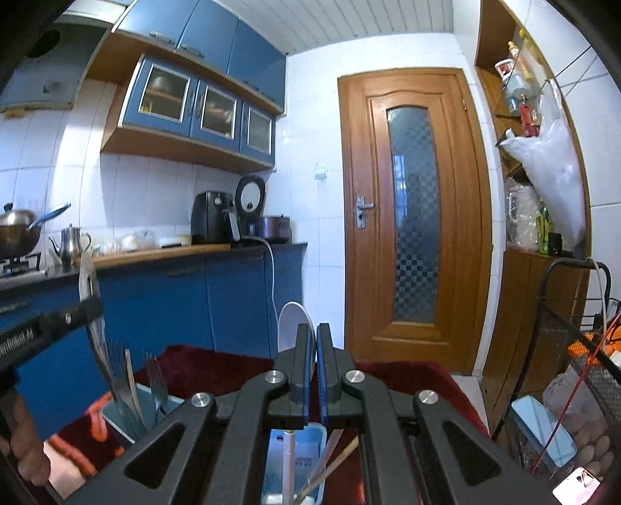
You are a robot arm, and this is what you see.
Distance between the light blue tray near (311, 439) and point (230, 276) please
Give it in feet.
2.9
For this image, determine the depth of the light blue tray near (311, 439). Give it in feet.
0.5
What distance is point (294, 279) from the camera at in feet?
4.8
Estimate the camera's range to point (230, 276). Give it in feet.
3.2
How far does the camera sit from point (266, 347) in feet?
4.0
